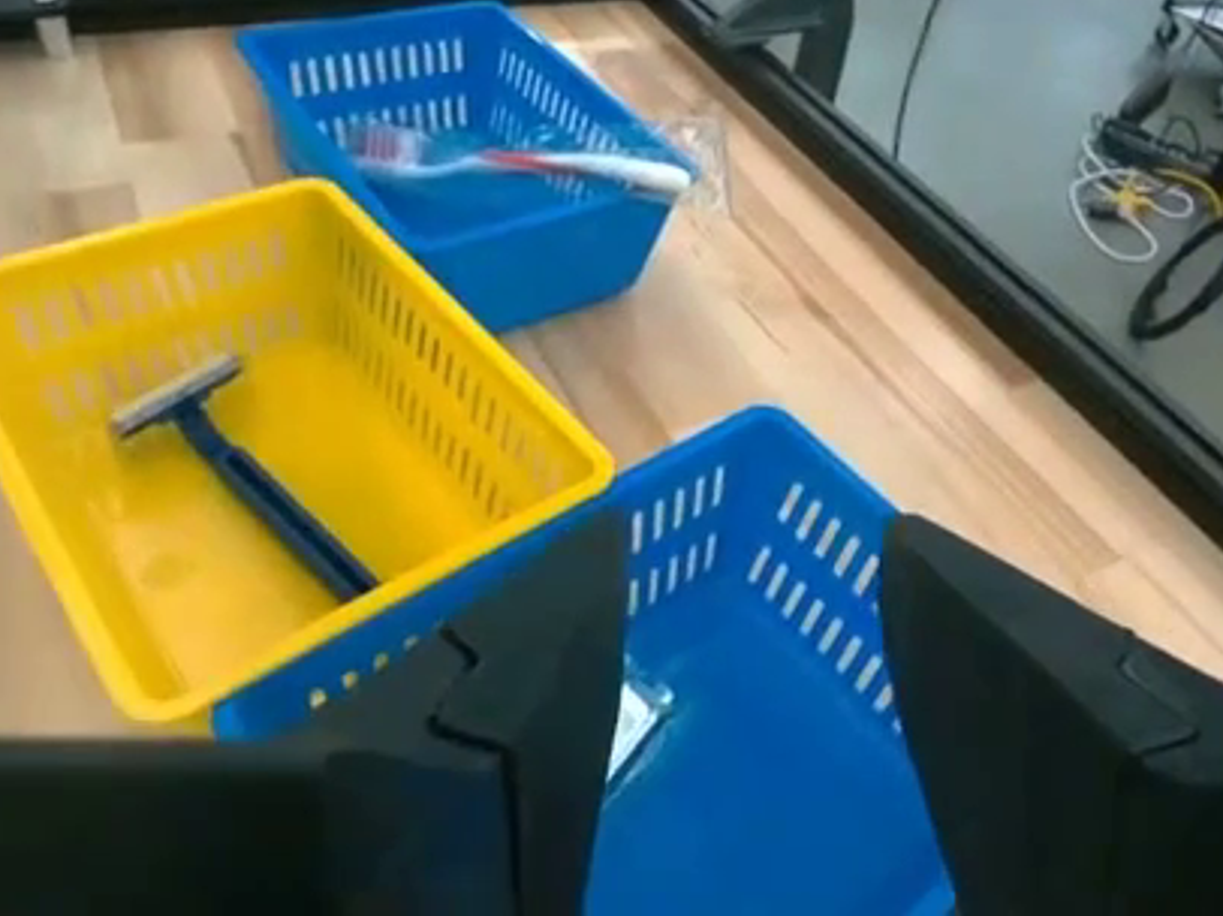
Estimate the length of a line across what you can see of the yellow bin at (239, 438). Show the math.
True size ≈ 11.6 cm
Opposite edges: (20, 529), (436, 285)
Size in the image = √((436 - 20)² + (529 - 285)²) = 482 px
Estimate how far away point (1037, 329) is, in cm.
38.5
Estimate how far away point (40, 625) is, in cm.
24.4
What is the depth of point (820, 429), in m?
0.344
